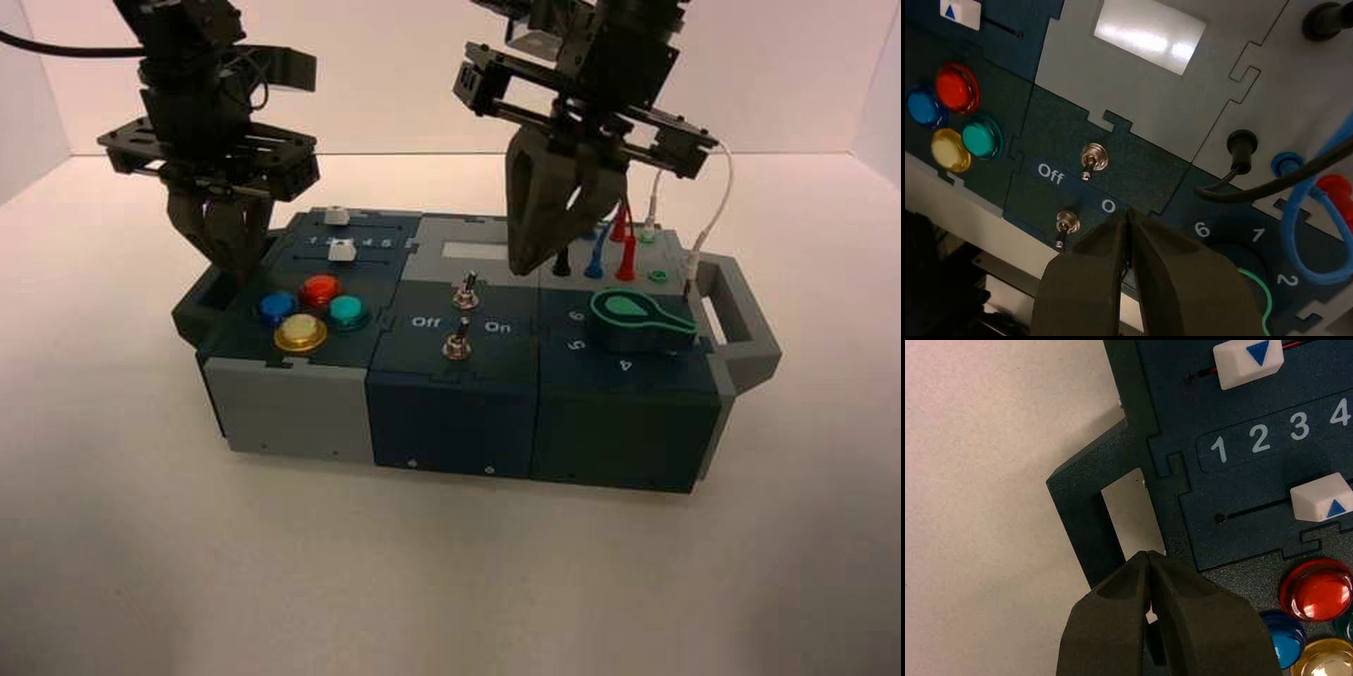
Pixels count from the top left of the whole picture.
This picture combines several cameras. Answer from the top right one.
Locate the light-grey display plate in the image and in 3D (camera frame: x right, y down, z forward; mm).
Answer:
(1129,92), at (0, -39, 155)

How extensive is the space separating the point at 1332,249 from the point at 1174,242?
106mm

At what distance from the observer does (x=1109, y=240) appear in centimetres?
10.2

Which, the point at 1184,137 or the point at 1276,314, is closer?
the point at 1184,137

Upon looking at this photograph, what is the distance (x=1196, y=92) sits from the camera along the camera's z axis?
146mm

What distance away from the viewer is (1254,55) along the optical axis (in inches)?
5.22

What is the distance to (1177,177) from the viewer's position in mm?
165

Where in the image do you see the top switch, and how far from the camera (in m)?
(1094, 156), 0.168 m

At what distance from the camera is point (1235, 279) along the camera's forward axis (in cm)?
7.5

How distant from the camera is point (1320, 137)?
137mm

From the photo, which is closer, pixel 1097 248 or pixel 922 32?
pixel 1097 248

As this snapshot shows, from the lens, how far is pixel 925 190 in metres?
0.37

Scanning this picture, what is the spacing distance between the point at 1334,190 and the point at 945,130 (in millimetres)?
231

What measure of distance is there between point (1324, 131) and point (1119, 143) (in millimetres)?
97

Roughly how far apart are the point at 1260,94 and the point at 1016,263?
0.34 metres

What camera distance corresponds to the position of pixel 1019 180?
19.9cm

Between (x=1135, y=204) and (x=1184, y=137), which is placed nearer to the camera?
(x=1184, y=137)

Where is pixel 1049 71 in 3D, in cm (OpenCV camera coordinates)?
(-4.4, -5.4, 16.2)

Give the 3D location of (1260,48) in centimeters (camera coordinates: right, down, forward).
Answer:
(5.6, -5.2, 13.1)
